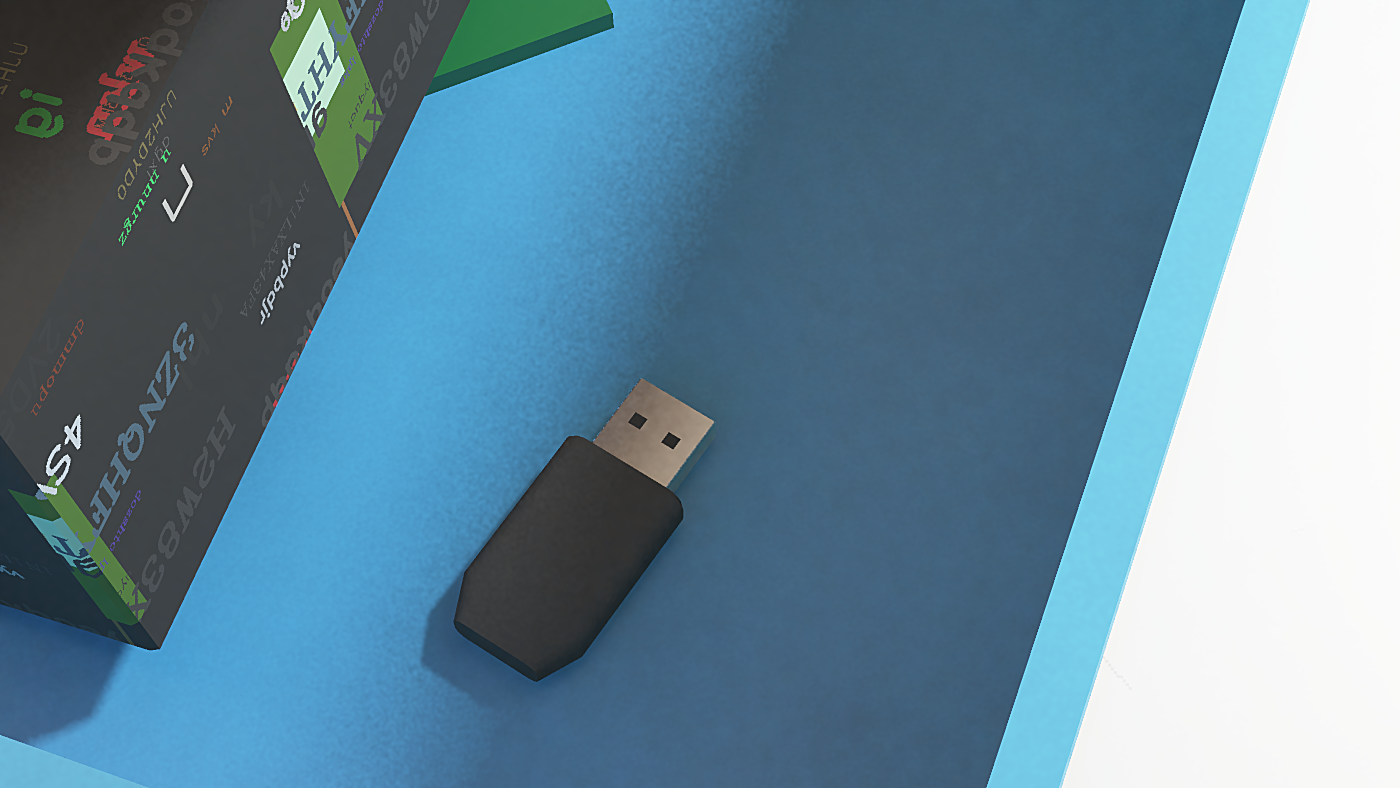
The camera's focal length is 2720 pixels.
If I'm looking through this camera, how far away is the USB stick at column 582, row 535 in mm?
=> Roughly 348 mm
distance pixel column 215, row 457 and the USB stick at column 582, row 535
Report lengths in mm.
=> Roughly 47 mm
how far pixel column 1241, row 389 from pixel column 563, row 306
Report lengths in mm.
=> Roughly 93 mm
